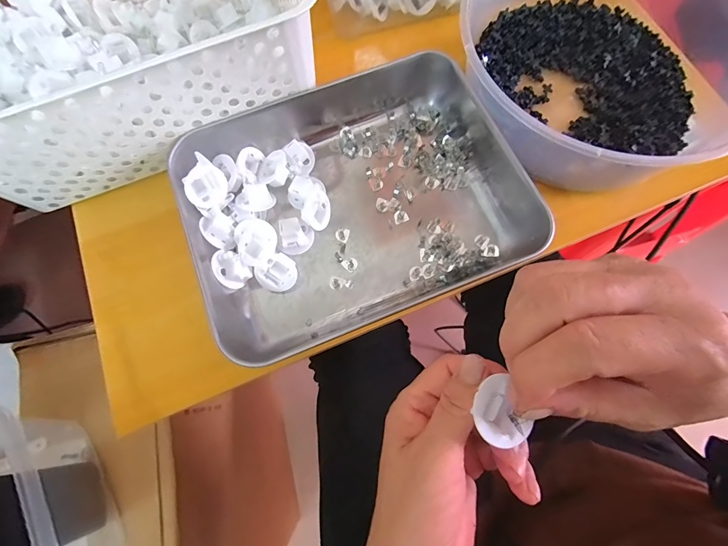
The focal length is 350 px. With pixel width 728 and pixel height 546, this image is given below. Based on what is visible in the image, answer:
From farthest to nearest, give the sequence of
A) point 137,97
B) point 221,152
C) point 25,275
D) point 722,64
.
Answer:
point 25,275 > point 722,64 > point 221,152 > point 137,97

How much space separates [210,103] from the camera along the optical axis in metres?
0.265

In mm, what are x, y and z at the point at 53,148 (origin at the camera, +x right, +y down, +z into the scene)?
(-220, -89, 250)

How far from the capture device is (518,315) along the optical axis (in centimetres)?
14.7

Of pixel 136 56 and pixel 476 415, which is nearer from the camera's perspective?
pixel 476 415

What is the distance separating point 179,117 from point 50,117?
76 mm

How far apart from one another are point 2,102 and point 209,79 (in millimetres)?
187

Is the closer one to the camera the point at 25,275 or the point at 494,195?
the point at 494,195

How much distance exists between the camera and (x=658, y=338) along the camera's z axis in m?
0.122

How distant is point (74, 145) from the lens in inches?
9.96

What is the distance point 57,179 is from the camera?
10.87 inches

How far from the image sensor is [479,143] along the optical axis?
0.298 meters

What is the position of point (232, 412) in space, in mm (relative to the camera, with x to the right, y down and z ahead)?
(-178, 188, 476)

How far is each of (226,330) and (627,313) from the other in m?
0.226

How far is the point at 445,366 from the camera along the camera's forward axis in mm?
199

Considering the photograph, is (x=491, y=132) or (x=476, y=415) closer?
(x=476, y=415)

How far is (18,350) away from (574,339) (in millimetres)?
459

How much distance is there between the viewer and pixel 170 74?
0.231 metres

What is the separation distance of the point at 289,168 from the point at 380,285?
0.432ft

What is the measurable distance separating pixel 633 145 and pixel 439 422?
0.308 meters

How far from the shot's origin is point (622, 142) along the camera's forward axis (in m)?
0.313

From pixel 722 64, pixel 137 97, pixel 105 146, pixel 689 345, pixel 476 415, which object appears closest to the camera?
pixel 689 345

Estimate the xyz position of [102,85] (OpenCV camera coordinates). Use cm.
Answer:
(-16.4, -11.8, 22.1)
